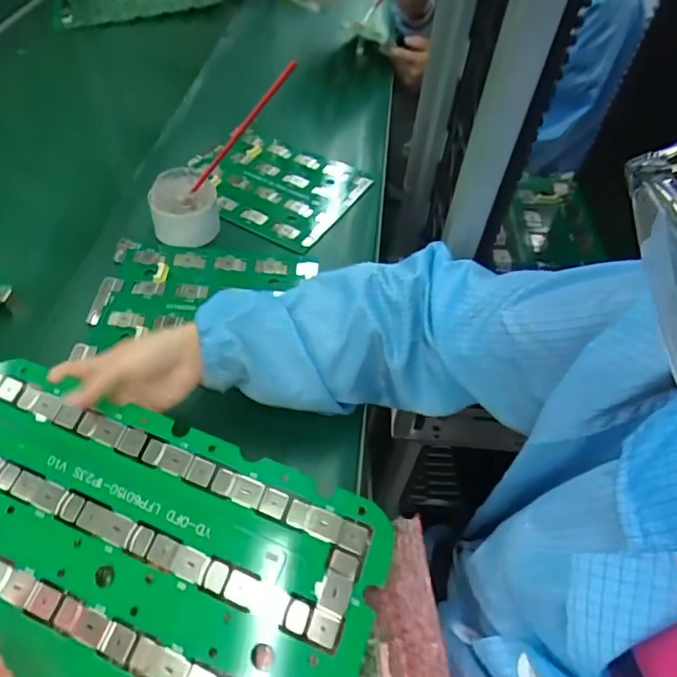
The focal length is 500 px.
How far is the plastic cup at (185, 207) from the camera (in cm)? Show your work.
Endpoints: (184, 167), (185, 248)
True span ≈ 10.2 cm
Span in the image = √((185 - 184)² + (248 - 167)²) = 81 px
Distance from the camera = focal length · true span / span in the image = 500 · 10.2 / 81 = 63.0 cm
